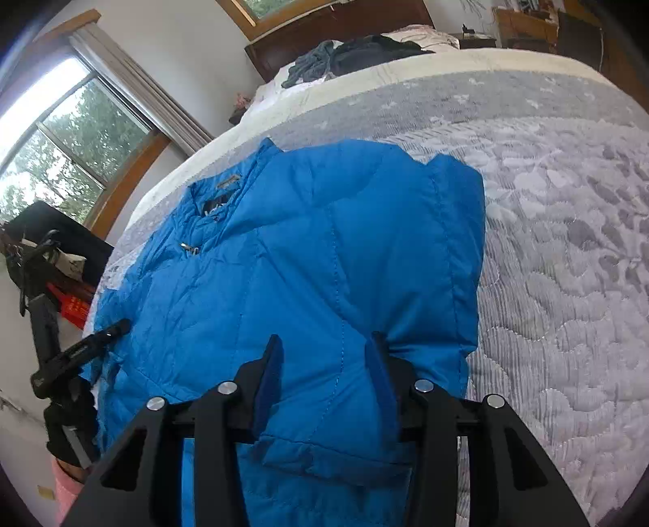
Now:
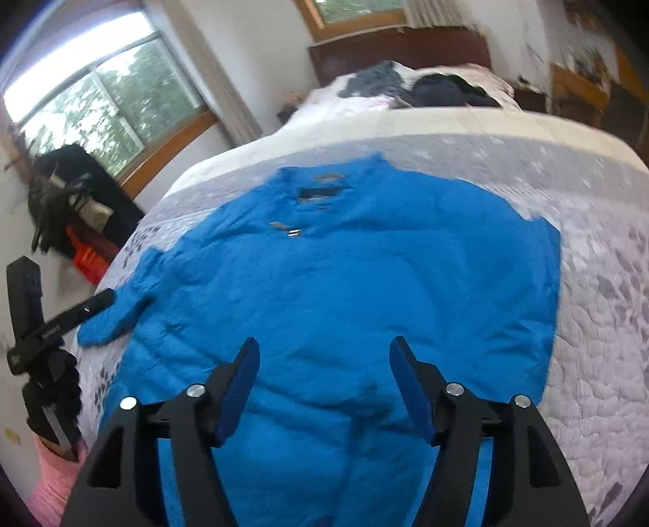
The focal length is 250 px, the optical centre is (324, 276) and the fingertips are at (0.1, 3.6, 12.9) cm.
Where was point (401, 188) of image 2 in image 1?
[279, 173]
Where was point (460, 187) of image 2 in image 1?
[341, 149]
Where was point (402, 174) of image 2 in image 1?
[285, 155]
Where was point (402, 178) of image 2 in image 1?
[282, 161]
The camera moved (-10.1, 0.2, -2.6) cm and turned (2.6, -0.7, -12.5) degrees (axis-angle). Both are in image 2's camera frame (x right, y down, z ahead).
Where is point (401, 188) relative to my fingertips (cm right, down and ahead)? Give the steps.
Same point in image 1: (279, 173)
Lens distortion: too large to triangulate
Depth ≈ 24.7 cm
Right of the camera ≈ 8.3 cm
Down from the camera ≈ -9.5 cm
Offset = (right, down, depth) − fingertips = (8.3, -9.5, 24.7) − (0.1, 3.6, 12.9) = (8.2, -13.1, 11.8) cm
If I closed now, would that point be between the fingertips? no
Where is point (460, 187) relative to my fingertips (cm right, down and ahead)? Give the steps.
Same point in image 1: (341, 149)
Lens distortion: too large to triangulate
Depth ≈ 21.4 cm
Right of the camera ≈ 13.8 cm
Down from the camera ≈ -9.1 cm
Offset = (right, down, depth) − fingertips = (13.8, -9.1, 21.4) − (0.1, 3.6, 12.9) = (13.7, -12.7, 8.5) cm
If I closed now, would that point be between the fingertips? no
